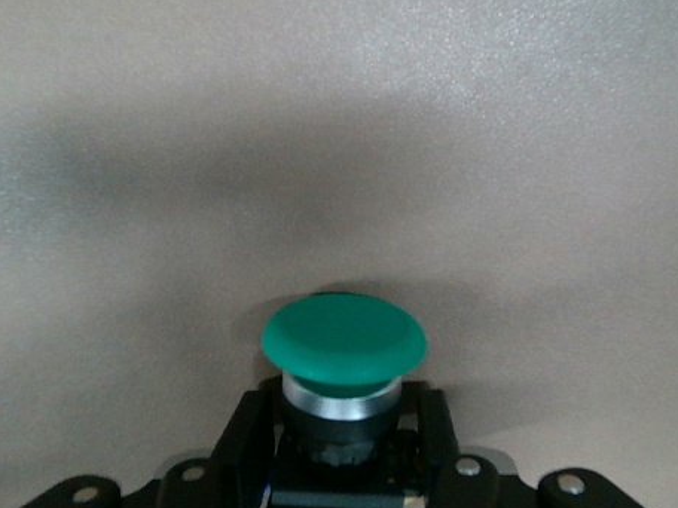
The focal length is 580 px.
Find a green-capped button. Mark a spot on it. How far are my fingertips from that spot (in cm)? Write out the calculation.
Where the fingertips would meet: pixel (343, 419), depth ~ 16.4 cm
Green-capped button: pixel (333, 337), depth ~ 13.1 cm
Forward = object depth - fingertip depth = 13.1 - 16.4 = -3.3 cm
Right of the fingertips ~ 0.0 cm
Down from the fingertips ~ -3.1 cm
Total distance = sqrt(forward**2 + right**2 + down**2) = sqrt((-3.3)**2 + 0.0**2 + (-3.1)**2) = 4.5 cm
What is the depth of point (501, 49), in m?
0.139
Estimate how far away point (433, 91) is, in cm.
14.1
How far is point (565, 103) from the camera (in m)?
0.142
